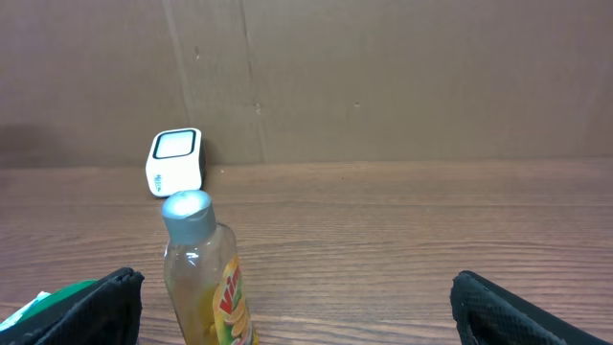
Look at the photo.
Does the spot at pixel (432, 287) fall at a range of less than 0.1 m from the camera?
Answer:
nope
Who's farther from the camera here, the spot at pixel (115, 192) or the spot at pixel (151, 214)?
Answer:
the spot at pixel (115, 192)
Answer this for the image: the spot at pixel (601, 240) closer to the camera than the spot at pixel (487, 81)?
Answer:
yep
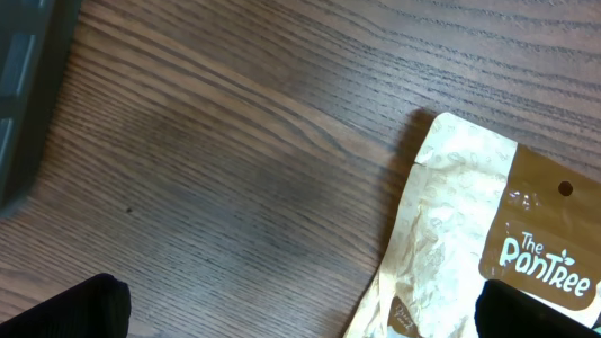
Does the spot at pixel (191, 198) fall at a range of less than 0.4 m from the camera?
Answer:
yep
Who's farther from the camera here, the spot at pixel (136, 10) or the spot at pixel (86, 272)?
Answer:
the spot at pixel (86, 272)
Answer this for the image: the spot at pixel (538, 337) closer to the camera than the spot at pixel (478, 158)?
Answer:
yep
